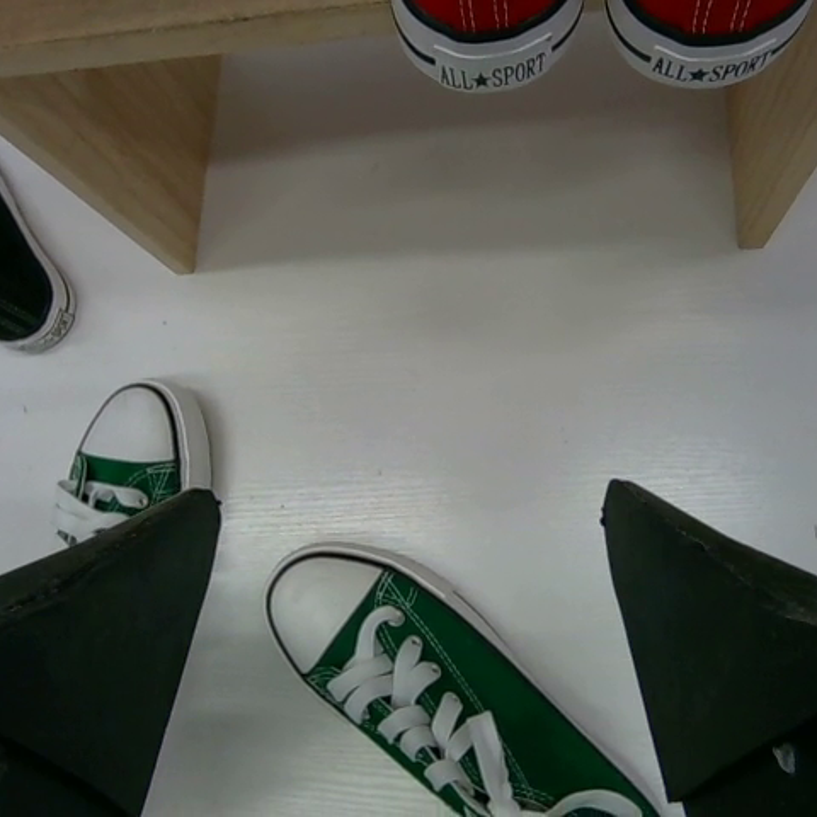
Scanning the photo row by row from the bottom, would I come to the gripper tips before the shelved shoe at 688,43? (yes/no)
yes
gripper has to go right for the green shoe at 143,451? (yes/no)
no
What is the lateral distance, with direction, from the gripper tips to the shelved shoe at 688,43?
right by 8.1cm
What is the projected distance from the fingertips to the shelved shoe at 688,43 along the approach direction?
12.8cm
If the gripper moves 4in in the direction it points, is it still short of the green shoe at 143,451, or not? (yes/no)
yes
